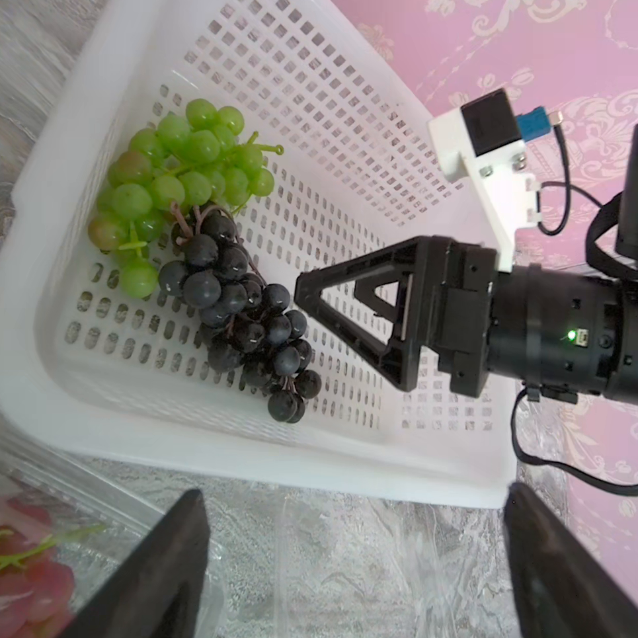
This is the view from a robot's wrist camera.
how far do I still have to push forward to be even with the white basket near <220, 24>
Depth-wise, along the approach, the white basket near <220, 24> lies in front of the fingers by 248 mm.
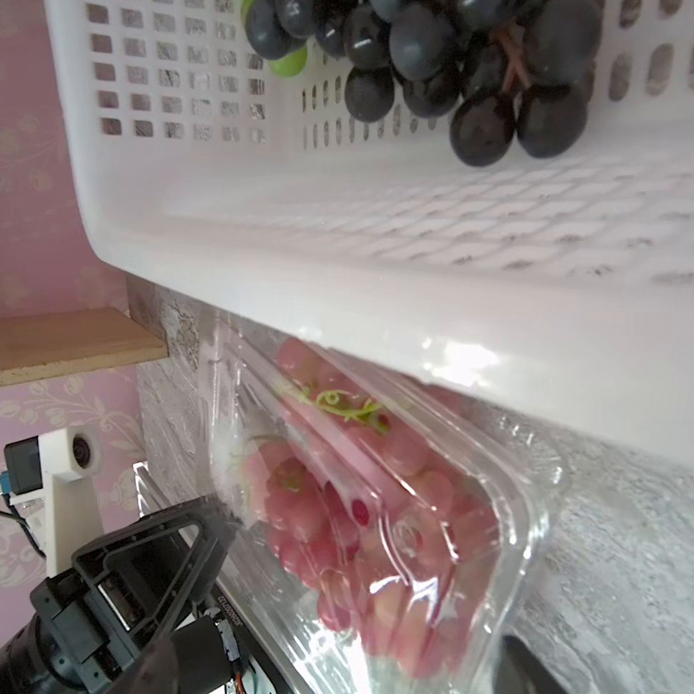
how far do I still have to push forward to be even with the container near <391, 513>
Depth-wise, along the approach, the container near <391, 513> lies in front of the fingers by 95 mm.
